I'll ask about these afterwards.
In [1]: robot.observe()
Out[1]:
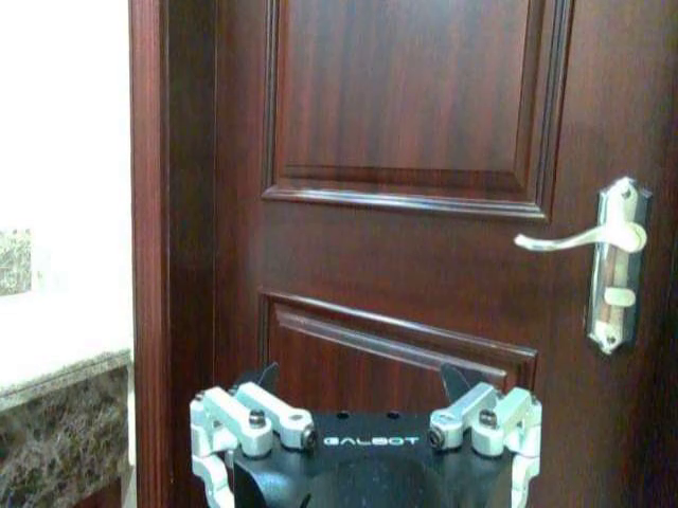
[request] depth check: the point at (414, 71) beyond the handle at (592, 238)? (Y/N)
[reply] Y
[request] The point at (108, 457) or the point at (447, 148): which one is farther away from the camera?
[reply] the point at (108, 457)
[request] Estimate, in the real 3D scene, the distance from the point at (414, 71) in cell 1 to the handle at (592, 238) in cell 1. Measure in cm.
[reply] about 27.2 cm
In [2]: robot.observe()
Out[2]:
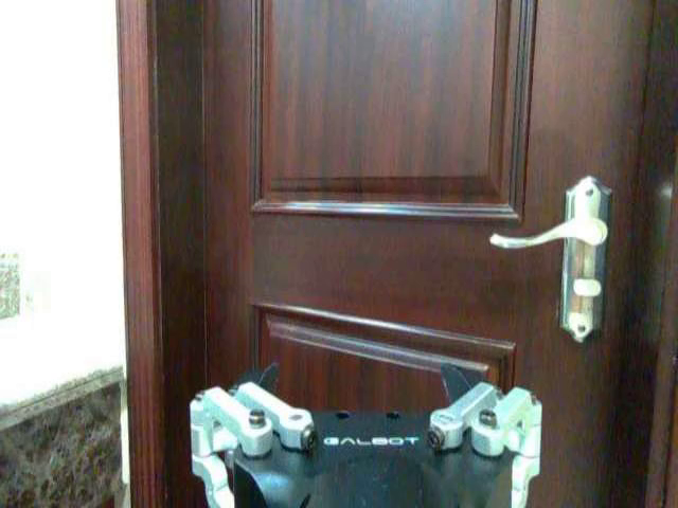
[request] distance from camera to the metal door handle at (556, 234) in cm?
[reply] about 39.3 cm
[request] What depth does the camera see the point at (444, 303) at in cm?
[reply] about 50.1 cm
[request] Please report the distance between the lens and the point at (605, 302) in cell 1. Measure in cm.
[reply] about 39.1 cm
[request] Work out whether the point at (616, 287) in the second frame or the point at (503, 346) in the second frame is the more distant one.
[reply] the point at (503, 346) in the second frame
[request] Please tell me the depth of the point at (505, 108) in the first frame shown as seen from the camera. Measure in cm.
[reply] about 43.8 cm
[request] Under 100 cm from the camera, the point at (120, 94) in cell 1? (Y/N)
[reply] Y
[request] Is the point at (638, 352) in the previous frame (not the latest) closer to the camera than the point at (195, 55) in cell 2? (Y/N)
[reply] Y
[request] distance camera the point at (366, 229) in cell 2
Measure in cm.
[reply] about 54.8 cm
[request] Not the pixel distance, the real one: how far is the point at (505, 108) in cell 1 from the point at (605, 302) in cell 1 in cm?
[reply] about 20.6 cm
